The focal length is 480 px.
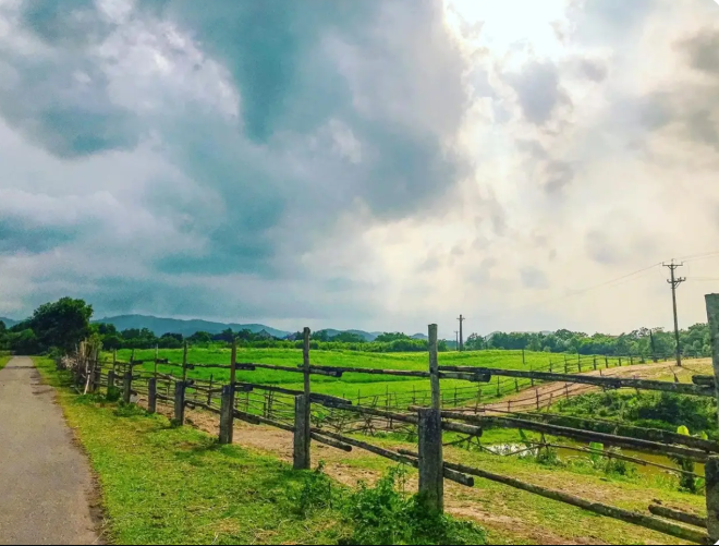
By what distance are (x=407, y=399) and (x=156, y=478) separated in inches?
1122

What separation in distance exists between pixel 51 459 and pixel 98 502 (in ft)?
11.9

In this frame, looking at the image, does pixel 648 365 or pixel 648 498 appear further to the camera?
pixel 648 365

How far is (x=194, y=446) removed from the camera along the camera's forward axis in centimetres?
1007

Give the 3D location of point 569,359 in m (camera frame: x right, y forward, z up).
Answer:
(26.16, 59.25, -10.73)

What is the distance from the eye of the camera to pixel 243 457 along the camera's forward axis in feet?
29.6

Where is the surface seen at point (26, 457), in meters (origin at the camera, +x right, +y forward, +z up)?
(-6.43, 9.18, -3.56)

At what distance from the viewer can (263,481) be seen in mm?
7152

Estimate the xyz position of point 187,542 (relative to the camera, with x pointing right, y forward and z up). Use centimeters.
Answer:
(-169, 468, -265)

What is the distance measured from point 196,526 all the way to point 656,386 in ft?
16.4

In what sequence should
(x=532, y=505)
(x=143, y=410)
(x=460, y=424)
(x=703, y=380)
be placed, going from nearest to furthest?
(x=703, y=380) < (x=460, y=424) < (x=532, y=505) < (x=143, y=410)

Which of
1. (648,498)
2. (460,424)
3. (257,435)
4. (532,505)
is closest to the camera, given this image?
(460,424)

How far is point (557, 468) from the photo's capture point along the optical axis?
11750 millimetres

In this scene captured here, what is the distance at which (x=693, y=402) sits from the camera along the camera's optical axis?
2667 centimetres

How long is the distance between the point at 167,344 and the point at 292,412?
2505 inches

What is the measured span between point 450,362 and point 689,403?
3422 cm

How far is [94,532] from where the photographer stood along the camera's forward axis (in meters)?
5.18

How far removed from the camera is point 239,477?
729 centimetres

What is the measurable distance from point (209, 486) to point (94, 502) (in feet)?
4.76

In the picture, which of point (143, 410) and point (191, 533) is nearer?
point (191, 533)

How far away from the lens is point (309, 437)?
840 centimetres

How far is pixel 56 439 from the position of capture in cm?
1082

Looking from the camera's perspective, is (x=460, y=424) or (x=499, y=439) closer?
(x=460, y=424)
